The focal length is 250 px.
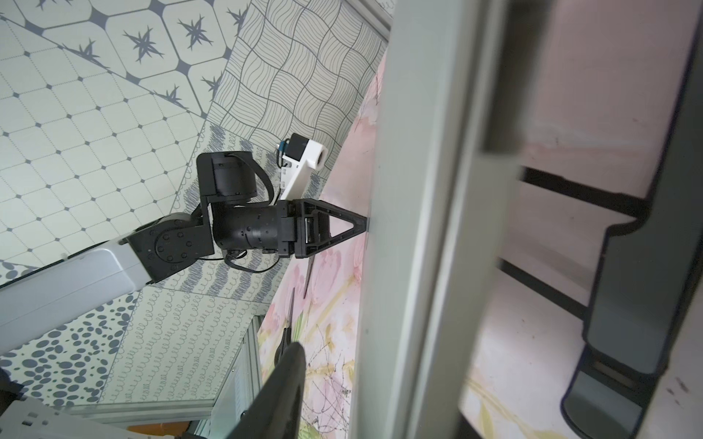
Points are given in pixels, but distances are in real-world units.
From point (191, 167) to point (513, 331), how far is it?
55.3 cm

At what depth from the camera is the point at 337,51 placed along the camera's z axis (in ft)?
1.717

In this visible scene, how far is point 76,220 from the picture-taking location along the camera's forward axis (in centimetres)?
43.7

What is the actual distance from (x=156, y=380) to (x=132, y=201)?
1.464 feet

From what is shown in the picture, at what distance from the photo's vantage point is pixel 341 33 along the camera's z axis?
0.515 metres

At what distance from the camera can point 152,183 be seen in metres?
0.465

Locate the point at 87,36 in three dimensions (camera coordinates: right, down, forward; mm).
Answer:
(-394, -250, 369)

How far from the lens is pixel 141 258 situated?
281 millimetres

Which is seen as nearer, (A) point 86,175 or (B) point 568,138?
(B) point 568,138

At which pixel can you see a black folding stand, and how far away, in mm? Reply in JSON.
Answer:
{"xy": [627, 303], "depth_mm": 124}

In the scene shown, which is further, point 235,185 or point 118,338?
point 118,338

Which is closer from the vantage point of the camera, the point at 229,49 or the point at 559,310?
the point at 559,310

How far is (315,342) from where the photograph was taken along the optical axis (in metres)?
0.401

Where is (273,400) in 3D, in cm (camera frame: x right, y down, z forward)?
(-2.0, 4.6, 6.5)

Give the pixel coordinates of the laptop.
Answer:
(414, 228)

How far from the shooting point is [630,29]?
0.190 m

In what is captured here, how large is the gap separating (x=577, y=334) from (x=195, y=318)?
2.302 ft

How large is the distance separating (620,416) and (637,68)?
217 millimetres

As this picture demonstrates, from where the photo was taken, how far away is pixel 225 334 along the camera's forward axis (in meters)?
0.648
